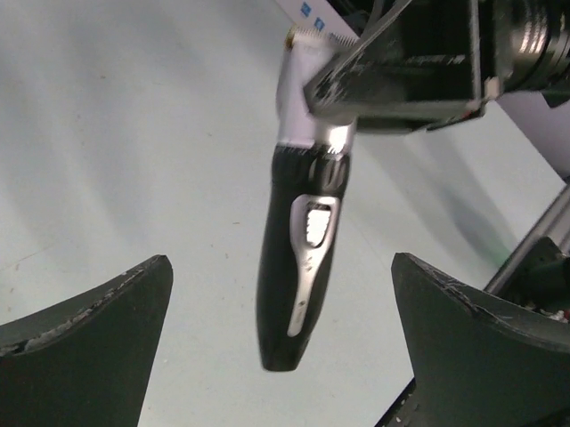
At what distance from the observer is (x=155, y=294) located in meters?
0.129

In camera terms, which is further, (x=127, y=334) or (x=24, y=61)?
(x=24, y=61)

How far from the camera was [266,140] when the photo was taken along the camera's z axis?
0.454 meters

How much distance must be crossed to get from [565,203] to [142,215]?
65.5 centimetres

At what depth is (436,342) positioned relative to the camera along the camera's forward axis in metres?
0.105

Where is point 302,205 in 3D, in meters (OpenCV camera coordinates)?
(0.008, -0.004, 0.187)

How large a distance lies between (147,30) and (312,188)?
381mm

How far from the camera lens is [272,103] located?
0.480 metres

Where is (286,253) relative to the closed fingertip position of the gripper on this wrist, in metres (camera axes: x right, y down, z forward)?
(0.002, 0.001, 0.042)

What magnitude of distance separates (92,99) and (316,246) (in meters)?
0.324

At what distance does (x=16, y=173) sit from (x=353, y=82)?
31.3 cm

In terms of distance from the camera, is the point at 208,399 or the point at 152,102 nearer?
the point at 208,399

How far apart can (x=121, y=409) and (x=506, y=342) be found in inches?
3.75

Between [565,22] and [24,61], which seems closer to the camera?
[565,22]

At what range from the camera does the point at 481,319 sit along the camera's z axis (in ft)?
0.268

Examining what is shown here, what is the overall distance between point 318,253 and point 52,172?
28.4 cm

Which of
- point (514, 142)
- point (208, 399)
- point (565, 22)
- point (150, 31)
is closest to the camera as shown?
point (565, 22)

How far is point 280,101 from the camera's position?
0.639 ft

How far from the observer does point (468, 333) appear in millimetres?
86

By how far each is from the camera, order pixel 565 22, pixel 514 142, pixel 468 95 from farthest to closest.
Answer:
1. pixel 514 142
2. pixel 565 22
3. pixel 468 95

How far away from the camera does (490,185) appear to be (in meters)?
0.577

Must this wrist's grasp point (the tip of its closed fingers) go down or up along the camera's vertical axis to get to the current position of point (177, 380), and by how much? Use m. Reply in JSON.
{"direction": "down", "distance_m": 0.121}

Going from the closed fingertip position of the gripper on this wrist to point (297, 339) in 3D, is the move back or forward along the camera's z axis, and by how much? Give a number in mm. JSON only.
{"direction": "forward", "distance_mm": 53}

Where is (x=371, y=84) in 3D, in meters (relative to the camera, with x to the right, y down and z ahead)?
(0.041, -0.061, 0.181)

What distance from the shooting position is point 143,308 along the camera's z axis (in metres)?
0.118

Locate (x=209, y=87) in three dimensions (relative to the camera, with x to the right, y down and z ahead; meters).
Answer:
(-0.089, -0.149, 0.453)

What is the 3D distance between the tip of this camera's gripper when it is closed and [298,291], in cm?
4.9
